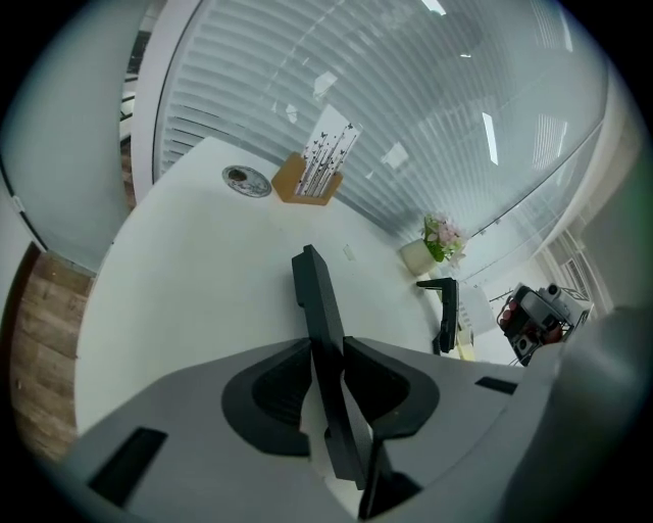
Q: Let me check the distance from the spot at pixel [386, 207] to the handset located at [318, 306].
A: Looks like 40.3 centimeters.
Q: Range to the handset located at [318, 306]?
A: Its depth is about 10.5 centimeters.
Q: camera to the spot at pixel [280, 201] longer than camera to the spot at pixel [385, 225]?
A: Nope
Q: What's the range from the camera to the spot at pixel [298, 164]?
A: Looks like 17.6 centimeters.
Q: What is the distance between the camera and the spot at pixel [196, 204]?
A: Somewhere near 12.0 centimeters.
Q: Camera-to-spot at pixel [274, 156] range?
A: It's roughly 24.5 centimeters from the lens.
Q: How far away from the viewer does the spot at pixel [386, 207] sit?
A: Roughly 41.4 centimeters.
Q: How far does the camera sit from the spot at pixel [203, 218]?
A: 11.9 centimeters, roughly.
